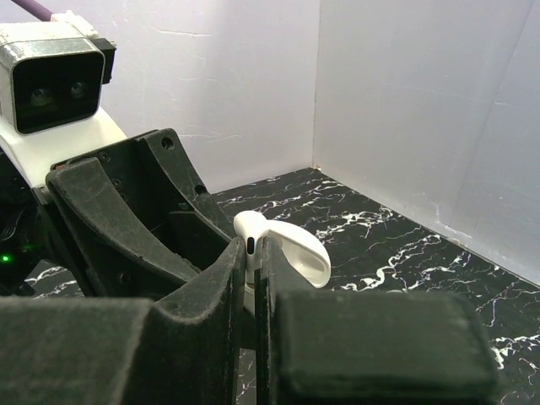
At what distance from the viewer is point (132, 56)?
1.902 ft

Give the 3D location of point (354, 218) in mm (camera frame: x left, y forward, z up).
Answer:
(-166, 655, -26)

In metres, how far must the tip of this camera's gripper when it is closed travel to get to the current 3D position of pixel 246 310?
0.031

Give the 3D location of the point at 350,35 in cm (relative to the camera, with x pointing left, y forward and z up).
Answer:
(-16.9, 69.6, 36.0)

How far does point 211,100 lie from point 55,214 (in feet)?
1.902

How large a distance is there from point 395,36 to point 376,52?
4.8cm

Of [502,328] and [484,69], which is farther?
[484,69]

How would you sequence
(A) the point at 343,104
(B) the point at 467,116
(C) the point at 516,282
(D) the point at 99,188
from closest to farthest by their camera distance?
(D) the point at 99,188, (C) the point at 516,282, (B) the point at 467,116, (A) the point at 343,104

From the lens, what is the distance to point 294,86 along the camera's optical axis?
2.582ft

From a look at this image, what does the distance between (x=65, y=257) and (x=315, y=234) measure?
0.474 m

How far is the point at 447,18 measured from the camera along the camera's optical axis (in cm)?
53.1

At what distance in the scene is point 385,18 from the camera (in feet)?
2.038

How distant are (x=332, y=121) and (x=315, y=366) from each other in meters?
0.823

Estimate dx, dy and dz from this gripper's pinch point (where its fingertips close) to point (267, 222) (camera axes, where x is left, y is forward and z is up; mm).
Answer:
(-7, 3, 9)

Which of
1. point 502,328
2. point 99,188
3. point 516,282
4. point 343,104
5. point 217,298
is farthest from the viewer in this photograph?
point 343,104

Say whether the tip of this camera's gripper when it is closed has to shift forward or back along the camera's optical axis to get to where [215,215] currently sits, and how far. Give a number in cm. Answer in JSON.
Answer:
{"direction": "forward", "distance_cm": 3.3}

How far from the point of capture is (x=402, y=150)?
667 mm

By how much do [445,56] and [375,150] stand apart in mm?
225

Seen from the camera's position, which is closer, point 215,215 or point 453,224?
point 215,215

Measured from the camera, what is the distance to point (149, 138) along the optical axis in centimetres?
17.7

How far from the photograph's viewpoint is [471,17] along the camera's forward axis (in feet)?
1.651

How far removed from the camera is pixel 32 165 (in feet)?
0.508

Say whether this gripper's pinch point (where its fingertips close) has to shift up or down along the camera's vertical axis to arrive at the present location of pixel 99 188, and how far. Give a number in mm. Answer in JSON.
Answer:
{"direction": "up", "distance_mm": 25}

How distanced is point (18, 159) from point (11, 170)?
5.6 centimetres

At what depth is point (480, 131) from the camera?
534 millimetres

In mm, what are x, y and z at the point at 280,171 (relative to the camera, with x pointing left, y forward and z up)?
(-25, 851, 87)

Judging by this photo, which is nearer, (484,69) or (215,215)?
(215,215)
